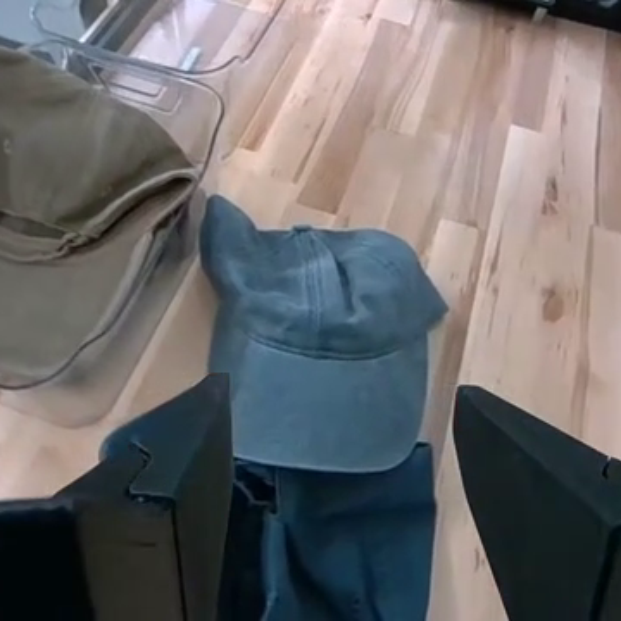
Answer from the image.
what's the side-to-side gap from the fingers to the hat at [330, 309] 0.7 centimeters left.
How far ahead of the fingertips, along the approach axis, is the hat at [330, 309]? 27.1 centimeters.
